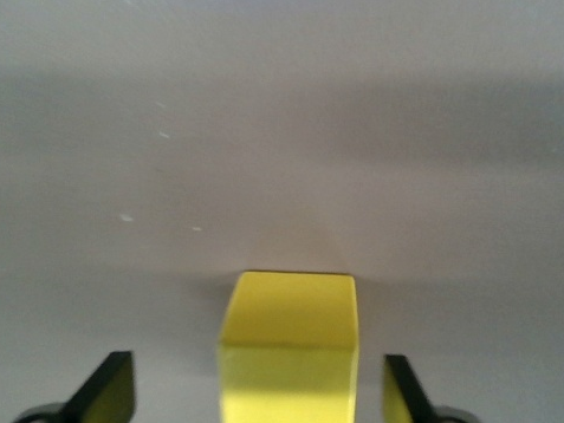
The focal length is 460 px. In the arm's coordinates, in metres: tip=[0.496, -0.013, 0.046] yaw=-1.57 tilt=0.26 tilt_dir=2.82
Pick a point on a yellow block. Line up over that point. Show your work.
Yellow block: at (287, 345)
Spot straight below the gripper: (262, 369)
Error right in the picture: about 0.010 m
Error up in the picture: about 0.014 m
Picture right, in the arm's axes = (cos(yaw), sin(yaw)) = (cos(-1.57), sin(-1.57)) = (0.001, -1.000)
Picture up, in the arm's axes = (-sin(yaw), cos(yaw)) = (1.000, 0.001)
Move = error right * picture right + error up * picture up = 0.010 * (0.001, -1.000) + 0.014 * (1.000, 0.001) = (0.014, -0.010) m
Target = tip + move = (0.496, -0.013) + (0.014, -0.010) = (0.510, -0.023) m
Length of the move = sqrt(0.014^2 + (-0.010)^2) = 0.017 m
Lined up already (within 0.02 m)? 0.017 < 0.02, so yes
